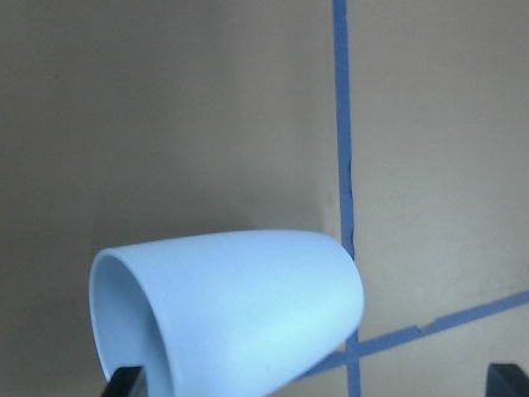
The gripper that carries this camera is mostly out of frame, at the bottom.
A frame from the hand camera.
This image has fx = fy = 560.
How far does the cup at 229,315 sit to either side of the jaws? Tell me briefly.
3.0 cm left, roughly.

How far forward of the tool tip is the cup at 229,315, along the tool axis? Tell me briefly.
Still 5.4 cm.

